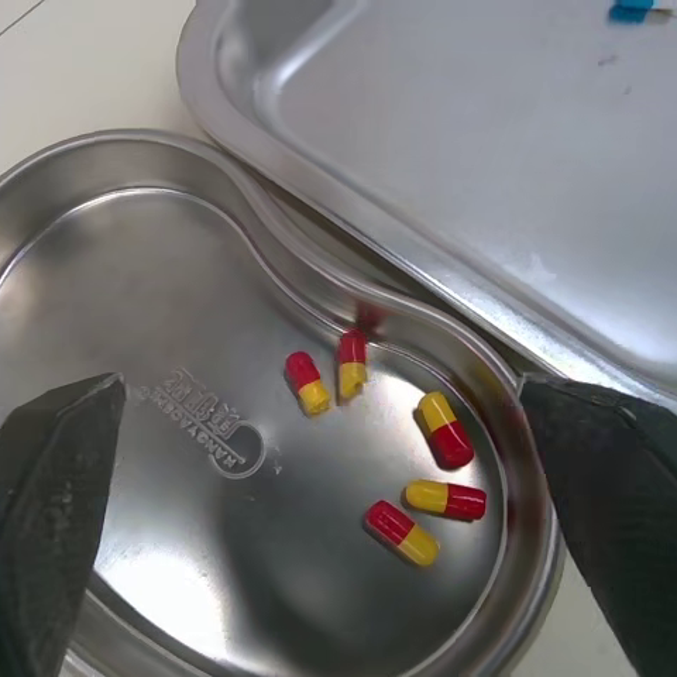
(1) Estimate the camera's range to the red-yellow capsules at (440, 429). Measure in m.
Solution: 0.140 m
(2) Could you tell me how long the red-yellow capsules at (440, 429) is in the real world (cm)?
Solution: 2.0 cm
